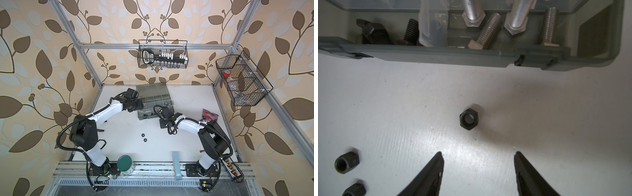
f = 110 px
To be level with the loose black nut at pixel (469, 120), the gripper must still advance 4 cm.
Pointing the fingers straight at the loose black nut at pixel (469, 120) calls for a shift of 1 cm to the left and 0 cm up.
